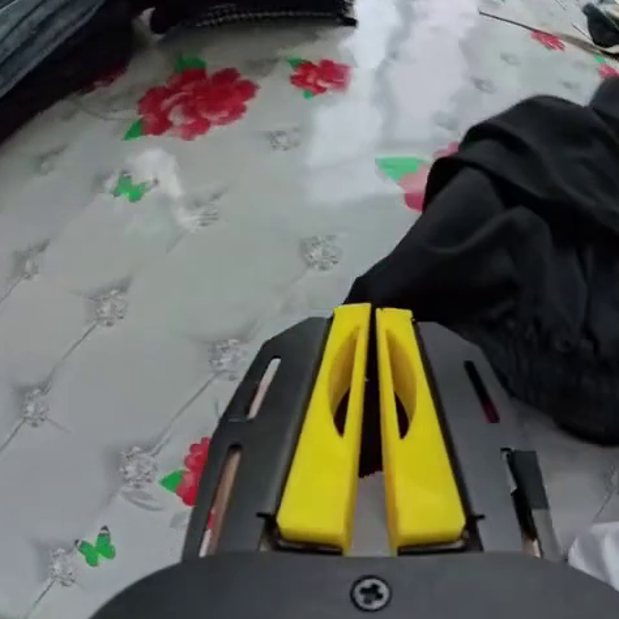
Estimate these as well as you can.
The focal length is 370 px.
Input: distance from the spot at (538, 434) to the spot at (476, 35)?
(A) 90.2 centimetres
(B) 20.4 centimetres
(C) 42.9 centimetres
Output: (A) 90.2 centimetres
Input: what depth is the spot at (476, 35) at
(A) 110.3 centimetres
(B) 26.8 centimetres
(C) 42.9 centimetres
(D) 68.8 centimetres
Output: (D) 68.8 centimetres
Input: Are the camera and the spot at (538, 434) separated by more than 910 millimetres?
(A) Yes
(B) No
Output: (B) No
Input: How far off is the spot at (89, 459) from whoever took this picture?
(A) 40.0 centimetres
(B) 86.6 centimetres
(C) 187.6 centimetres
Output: (A) 40.0 centimetres
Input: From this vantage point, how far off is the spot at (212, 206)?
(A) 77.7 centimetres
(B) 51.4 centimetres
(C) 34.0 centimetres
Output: (B) 51.4 centimetres
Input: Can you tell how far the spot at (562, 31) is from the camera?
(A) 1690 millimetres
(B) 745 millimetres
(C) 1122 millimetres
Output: (B) 745 millimetres
